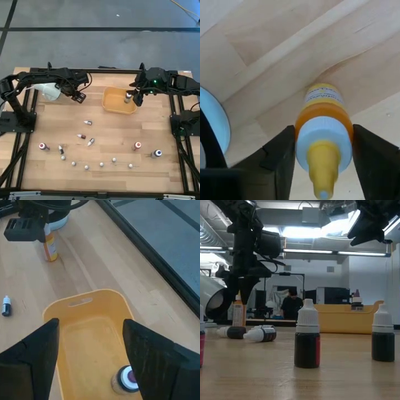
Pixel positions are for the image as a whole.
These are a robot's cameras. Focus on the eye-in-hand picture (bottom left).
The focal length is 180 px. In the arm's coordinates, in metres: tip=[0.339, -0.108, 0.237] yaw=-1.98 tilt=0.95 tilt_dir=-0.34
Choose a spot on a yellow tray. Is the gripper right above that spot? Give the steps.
Yellow tray: at (88, 320)
Where the gripper would land: (93, 386)
Offset right in the image ≈ -0.004 m
Offset up in the image ≈ 0.124 m
Image right, in the arm's axes = (cos(yaw), sin(yaw)) = (cos(-1.98), sin(-1.98)) = (-0.398, -0.917)
Image up, in the arm's axes = (-sin(yaw), cos(yaw)) = (0.917, -0.398)
Move = offset right * image right + offset up * image up = -0.004 * (-0.398, -0.917) + 0.124 * (0.917, -0.398) = (0.115, -0.046) m
Target = tip + move = (0.339, -0.108) + (0.115, -0.046) = (0.454, -0.154) m
Length of the move = sqrt(0.115^2 + (-0.046)^2) = 0.124 m
Lined up (within 0.02 m)? 0.124 >= 0.02, so no
